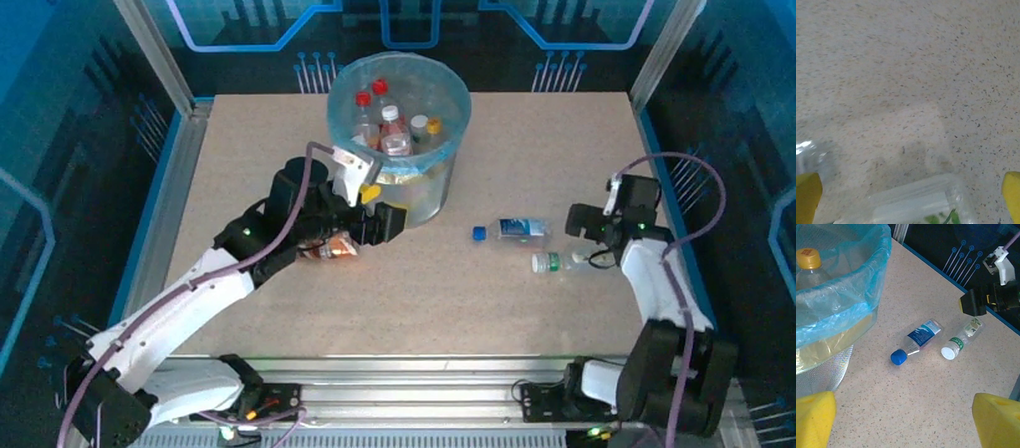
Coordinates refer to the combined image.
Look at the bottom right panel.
<question>gripper to the bin at [852, 310]: go left or go right?</question>
<answer>Left</answer>
<question>How far forward is the bin at [852, 310], measured from the fingertips along where the gripper points in centimeters? Round it. Say it as you would aloud.</question>
<answer>Six centimetres</answer>
<question>Would the gripper have to move left or right to meet the blue-capped bottle at [917, 340]?</question>
<answer>Right</answer>
<question>How far vertically does the bin at [852, 310] sit from the gripper's forward line, in the gripper's own frame in centimeters? Round it. Say it as you would aloud.</question>
<answer>Up three centimetres</answer>
<question>Is the blue-capped bottle at [917, 340] still farther away than 56 centimetres along the line the tool tip is pointing? Answer yes or no.</question>
<answer>No</answer>
